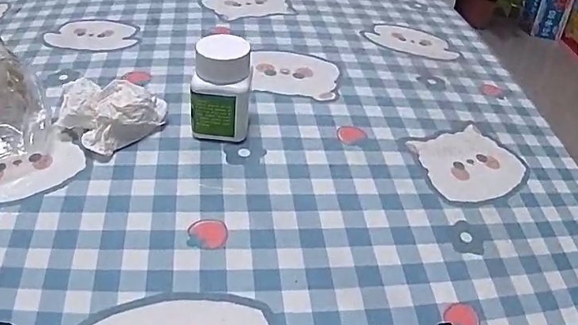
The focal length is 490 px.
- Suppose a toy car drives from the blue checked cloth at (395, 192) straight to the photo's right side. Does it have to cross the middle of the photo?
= no
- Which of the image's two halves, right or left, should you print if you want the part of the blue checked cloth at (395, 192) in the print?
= right
